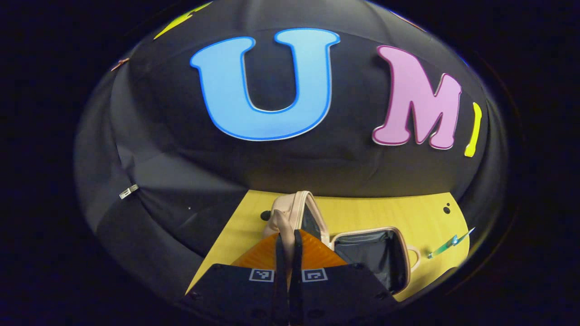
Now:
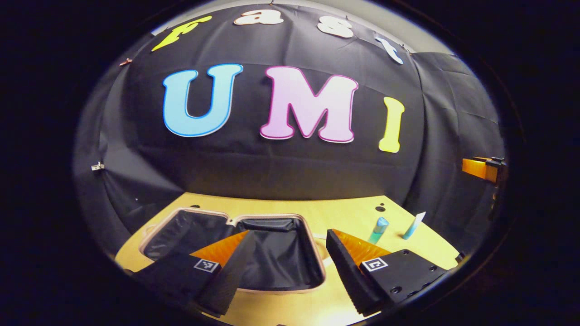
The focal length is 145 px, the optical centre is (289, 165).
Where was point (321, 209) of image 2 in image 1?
[402, 210]
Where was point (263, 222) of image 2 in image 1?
[360, 238]
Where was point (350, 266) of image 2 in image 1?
on the gripper
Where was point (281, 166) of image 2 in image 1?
[382, 168]
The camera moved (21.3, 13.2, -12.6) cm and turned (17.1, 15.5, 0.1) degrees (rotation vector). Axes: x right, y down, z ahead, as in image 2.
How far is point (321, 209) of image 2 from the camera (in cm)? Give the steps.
Same point in image 1: (402, 210)
Lens distortion: too large to triangulate
Depth by eye ~ 61.6 cm
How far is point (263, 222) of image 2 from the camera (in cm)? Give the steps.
Same point in image 1: (360, 238)
Lens distortion: too large to triangulate
Depth by eye ~ 43.0 cm
